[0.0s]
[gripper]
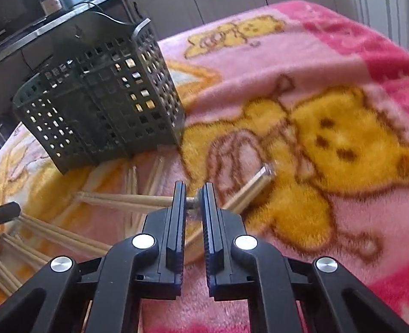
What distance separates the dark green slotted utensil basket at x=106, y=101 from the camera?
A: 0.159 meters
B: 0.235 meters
B
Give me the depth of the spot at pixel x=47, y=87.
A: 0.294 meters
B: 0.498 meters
A
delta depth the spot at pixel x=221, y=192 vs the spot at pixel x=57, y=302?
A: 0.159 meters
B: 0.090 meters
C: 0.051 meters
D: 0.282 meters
A
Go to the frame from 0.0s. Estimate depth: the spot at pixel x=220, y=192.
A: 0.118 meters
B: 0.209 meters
B
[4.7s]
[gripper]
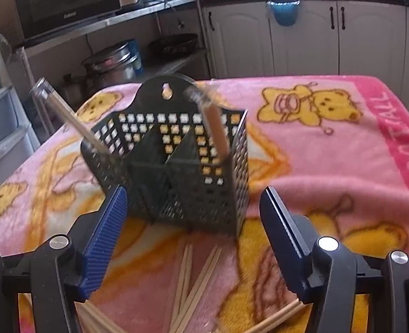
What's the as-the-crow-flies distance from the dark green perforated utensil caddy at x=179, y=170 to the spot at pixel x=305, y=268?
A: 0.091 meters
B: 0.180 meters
B
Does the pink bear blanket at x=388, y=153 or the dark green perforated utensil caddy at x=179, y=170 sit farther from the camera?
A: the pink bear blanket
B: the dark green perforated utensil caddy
A
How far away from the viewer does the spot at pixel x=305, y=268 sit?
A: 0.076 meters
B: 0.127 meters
A
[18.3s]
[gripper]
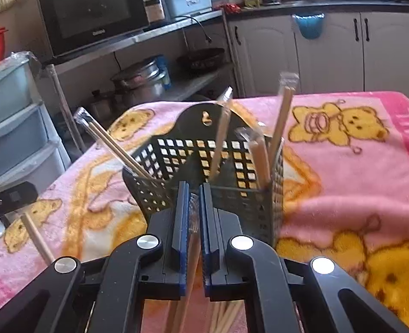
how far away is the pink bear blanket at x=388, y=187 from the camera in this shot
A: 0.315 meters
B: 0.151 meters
A
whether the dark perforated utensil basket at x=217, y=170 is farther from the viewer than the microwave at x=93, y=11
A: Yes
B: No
B
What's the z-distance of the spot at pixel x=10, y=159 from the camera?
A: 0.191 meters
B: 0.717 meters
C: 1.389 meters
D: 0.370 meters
B
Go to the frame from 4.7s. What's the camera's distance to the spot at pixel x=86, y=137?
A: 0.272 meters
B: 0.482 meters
A
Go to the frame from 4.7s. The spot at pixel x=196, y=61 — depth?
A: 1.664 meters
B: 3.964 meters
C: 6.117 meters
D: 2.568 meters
A
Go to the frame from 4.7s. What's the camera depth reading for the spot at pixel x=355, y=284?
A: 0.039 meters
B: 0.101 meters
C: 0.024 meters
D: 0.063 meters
D
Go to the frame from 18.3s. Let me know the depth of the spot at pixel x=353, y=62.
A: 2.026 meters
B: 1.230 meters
B
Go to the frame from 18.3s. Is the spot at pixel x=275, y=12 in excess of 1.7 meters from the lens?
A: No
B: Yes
A
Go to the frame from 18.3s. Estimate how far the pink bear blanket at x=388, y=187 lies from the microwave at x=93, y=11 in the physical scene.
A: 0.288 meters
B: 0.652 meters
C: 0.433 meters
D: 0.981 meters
D
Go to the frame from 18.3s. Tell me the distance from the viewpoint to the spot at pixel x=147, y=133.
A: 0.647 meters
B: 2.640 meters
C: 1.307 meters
A
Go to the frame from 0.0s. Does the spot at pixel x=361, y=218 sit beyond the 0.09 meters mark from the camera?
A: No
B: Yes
B
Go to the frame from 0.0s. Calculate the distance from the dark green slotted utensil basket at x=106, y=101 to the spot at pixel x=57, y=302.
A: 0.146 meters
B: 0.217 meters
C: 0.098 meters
B
